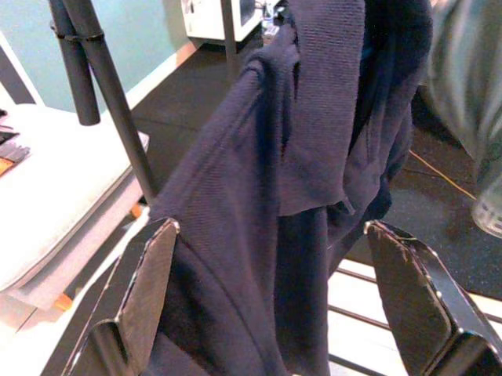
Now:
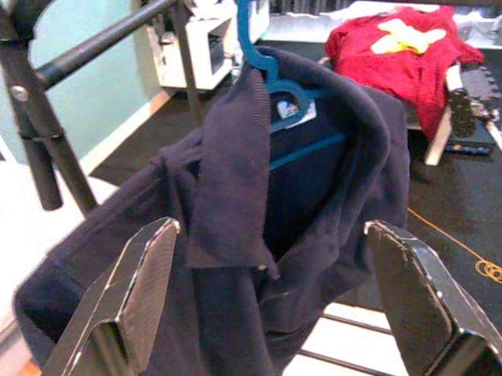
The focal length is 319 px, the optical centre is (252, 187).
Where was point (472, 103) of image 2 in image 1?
out of view
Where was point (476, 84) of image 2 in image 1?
out of view
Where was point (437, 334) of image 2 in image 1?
on the gripper
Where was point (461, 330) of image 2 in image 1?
on the gripper
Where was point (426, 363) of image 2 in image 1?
on the gripper
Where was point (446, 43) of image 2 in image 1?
out of view
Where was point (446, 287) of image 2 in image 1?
on the gripper
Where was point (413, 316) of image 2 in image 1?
on the gripper
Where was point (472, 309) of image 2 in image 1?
on the gripper
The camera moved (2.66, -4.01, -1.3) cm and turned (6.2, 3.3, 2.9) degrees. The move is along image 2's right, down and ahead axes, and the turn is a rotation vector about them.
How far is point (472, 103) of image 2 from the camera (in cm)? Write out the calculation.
Same point in image 1: out of view, so can't triangulate
Depth by eye ≈ 98.0 cm
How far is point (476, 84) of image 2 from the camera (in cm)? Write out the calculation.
Same point in image 1: out of view, so can't triangulate
Depth by eye ≈ 105.3 cm
